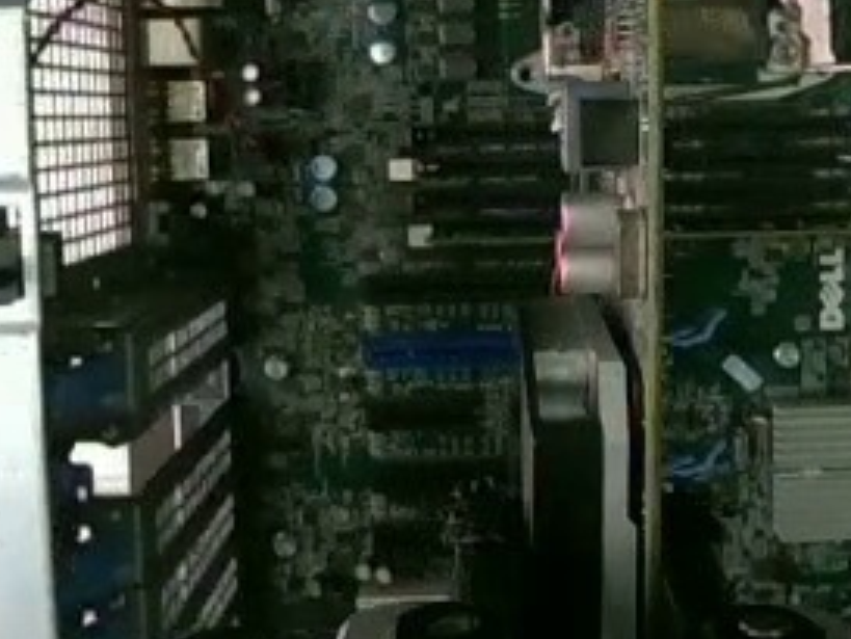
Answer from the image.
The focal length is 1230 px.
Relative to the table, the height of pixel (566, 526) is 26.4cm.
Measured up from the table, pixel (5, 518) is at 16.0cm.
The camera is 39.8cm above the table.
